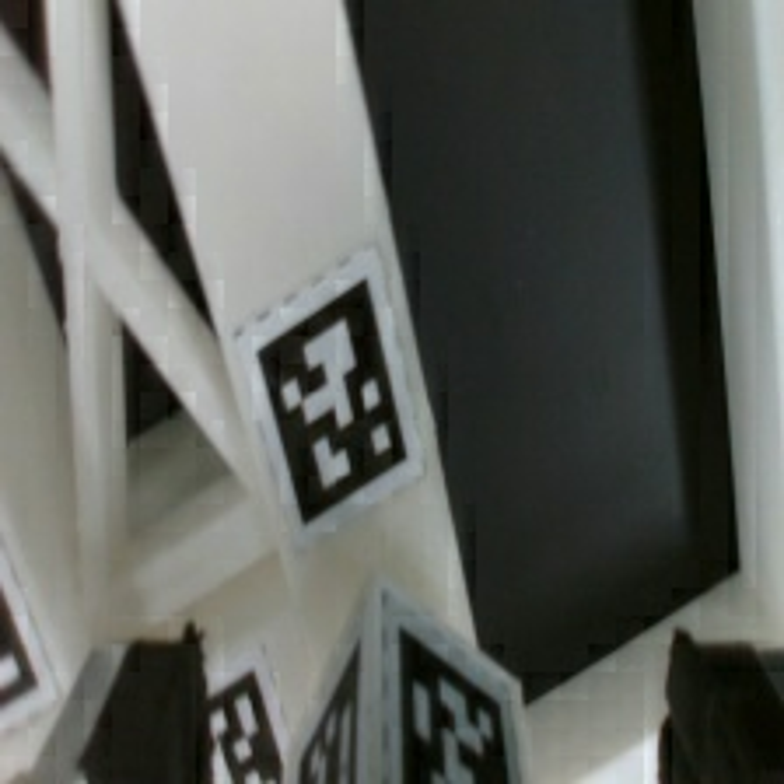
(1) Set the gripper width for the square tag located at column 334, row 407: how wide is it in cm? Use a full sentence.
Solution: Measured across, the square tag located at column 334, row 407 comes to 2.6 cm.
